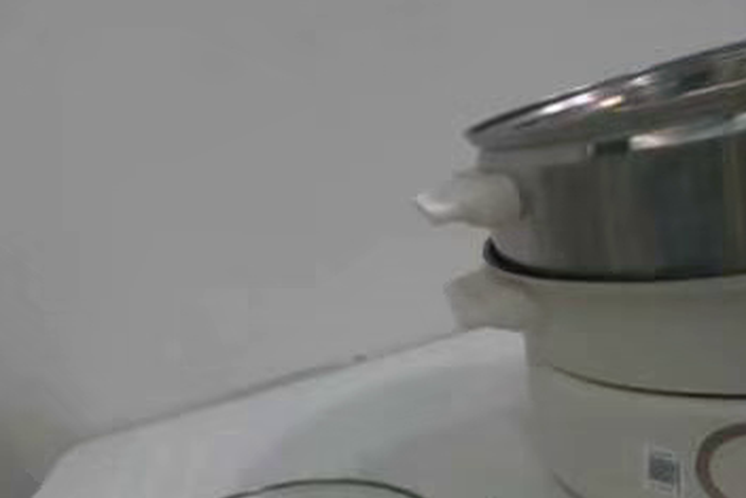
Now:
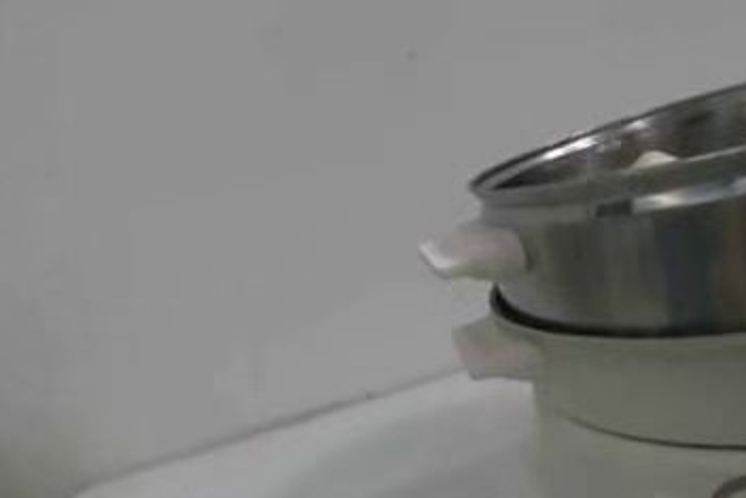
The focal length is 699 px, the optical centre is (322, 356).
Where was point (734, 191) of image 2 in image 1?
[733, 128]
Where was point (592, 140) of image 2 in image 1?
[592, 96]
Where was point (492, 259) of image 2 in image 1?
[487, 205]
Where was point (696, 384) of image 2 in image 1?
[689, 330]
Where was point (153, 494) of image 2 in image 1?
[143, 453]
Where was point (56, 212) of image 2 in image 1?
[46, 165]
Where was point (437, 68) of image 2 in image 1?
[437, 25]
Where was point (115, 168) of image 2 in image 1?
[107, 120]
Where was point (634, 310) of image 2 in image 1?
[629, 254]
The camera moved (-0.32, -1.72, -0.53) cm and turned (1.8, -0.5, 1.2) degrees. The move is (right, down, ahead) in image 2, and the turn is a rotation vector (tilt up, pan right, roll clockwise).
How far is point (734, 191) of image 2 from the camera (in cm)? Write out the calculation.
Match in image 1: (733, 128)
Lens distortion: small
With the camera's turn undone = (733, 128) rotated by (-1.8, 0.5, -1.2) degrees = (733, 142)
Shift in y = 142 − 191 = -49 px
Pixels from centre = 142 − 356 = -214 px
Depth = (focal length × move down − pixels from centre × move ahead) ÷ shift = (699 × (-1.72) − (-214) × (-0.53)) ÷ (-49) = (-1202.28 − 113.42) ÷ (-49) = -1315.7 ÷ (-49) = 26.9 cm
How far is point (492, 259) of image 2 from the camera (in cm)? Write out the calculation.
Match in image 1: (487, 205)
Lens distortion: small
With the camera's turn undone = (487, 205) rotated by (-1.8, 0.5, -1.2) degrees = (489, 224)
Shift in y = 224 − 259 = -35 px
Pixels from centre = 224 − 356 = -132 px
Depth = (focal length × move down − pixels from centre × move ahead) ÷ shift = (699 × (-1.72) − (-132) × (-0.53)) ÷ (-35) = (-1202.28 − 69.96) ÷ (-35) = -1272.24 ÷ (-35) = 36.3 cm
